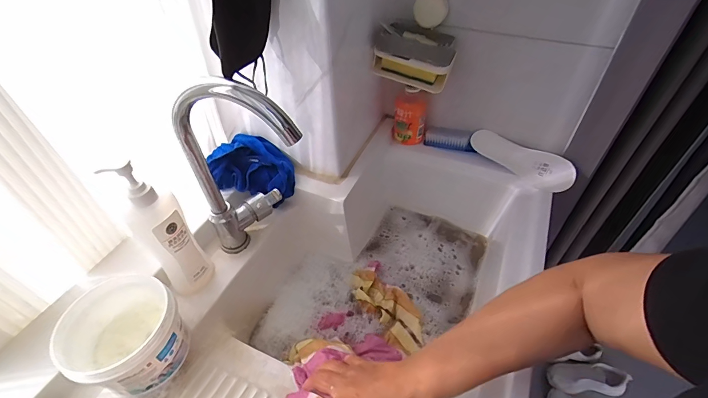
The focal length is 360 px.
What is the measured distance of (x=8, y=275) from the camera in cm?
44.1

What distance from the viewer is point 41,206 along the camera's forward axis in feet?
1.490

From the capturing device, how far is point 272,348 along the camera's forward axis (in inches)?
23.56

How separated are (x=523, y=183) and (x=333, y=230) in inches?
14.82

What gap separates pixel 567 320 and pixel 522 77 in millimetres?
471

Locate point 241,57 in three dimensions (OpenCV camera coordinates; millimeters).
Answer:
(-148, -187, 470)

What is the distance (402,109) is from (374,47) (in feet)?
0.478

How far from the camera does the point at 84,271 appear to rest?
542 mm

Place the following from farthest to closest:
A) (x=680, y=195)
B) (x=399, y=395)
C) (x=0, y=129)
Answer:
(x=680, y=195)
(x=0, y=129)
(x=399, y=395)

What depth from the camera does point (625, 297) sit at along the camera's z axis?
11.73 inches

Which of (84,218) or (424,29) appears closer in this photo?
(84,218)

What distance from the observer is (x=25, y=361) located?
0.462m

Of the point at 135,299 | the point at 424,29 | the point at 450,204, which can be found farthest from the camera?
the point at 450,204

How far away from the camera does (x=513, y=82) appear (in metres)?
0.675

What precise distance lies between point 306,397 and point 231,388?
0.442 feet

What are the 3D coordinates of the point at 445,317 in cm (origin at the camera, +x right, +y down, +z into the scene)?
(16.9, 21.9, 65.7)

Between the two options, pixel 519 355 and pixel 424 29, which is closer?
pixel 519 355

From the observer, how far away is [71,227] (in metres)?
0.500

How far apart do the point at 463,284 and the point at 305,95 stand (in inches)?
18.26

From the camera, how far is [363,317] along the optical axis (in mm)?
658

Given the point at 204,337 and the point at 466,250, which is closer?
the point at 204,337

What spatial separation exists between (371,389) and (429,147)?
0.525 m

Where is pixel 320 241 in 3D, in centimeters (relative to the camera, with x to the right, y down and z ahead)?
(-6.7, 8.6, 72.0)
